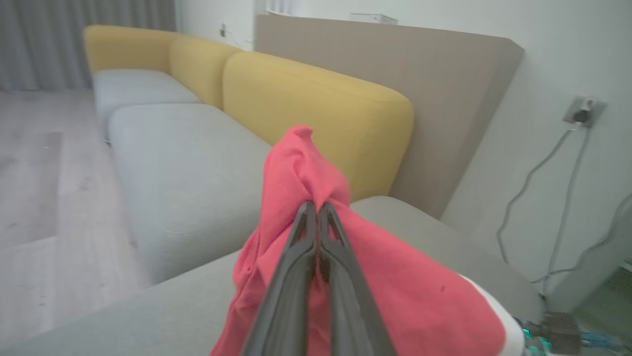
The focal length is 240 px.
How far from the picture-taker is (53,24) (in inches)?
88.00

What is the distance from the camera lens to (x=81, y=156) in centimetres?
141.2

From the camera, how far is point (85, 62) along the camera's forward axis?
2.536 metres

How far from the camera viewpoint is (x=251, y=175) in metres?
0.821

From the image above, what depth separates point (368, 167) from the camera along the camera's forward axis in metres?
0.857

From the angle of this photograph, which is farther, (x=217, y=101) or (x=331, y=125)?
(x=217, y=101)

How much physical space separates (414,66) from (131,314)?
1.076m

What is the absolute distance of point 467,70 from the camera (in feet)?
2.535

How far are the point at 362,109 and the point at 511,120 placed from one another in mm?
573

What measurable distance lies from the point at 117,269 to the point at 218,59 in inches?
50.91

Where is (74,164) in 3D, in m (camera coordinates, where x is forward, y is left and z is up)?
(1.331, 1.387, 0.141)

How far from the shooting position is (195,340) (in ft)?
1.134

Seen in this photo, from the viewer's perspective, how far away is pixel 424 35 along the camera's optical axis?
2.795ft

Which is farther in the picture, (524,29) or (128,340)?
(524,29)

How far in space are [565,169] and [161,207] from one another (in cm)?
127.3

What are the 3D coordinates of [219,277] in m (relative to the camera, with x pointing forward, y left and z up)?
(0.451, 0.180, -0.167)

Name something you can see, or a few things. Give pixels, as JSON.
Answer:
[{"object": "garment", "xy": [296, 162]}]

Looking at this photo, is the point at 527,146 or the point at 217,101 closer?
the point at 527,146
